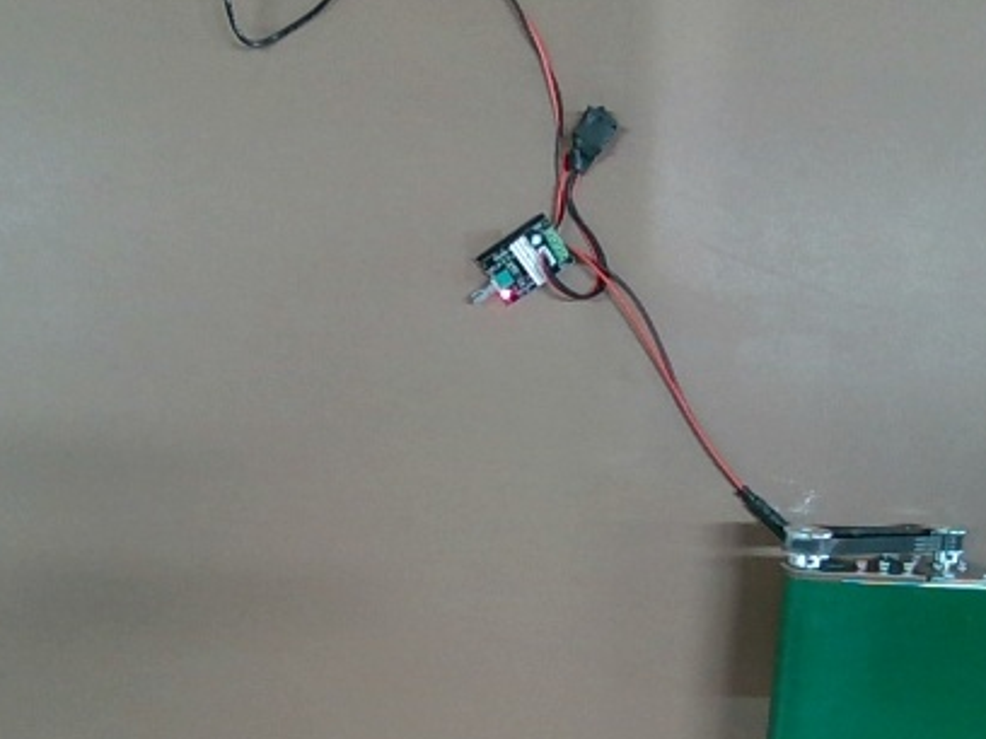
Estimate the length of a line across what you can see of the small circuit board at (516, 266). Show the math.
Real size ~ 6.6 cm
Edge pixels: (471, 297), (561, 236)
Size in the image = sqrt((561 - 471)**2 + (297 - 236)**2) = 109 px
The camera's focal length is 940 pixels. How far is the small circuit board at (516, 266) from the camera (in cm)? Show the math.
Depth = focal length * real size / size in the image = 940 * 6.6 / 109 = 56.9 cm
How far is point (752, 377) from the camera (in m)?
0.592
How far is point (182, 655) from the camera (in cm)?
59.9
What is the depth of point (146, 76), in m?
0.551
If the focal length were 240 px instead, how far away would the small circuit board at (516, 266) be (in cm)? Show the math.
Depth = focal length * real size / size in the image = 240 * 6.6 / 109 = 14.5 cm
